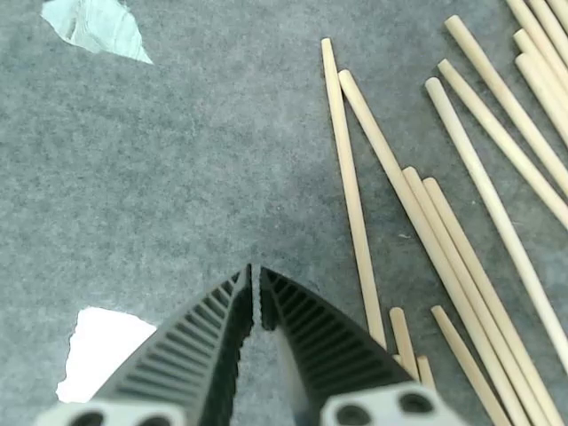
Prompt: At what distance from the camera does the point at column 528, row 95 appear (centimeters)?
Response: 17.6 cm.

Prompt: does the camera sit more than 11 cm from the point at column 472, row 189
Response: Yes.

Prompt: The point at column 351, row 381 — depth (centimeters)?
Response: 8.2 cm.

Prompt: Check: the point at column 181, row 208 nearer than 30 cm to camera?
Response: Yes.

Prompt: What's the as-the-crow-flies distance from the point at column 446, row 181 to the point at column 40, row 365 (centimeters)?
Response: 18.3 cm.

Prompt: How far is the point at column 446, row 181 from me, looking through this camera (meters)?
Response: 0.172 m.

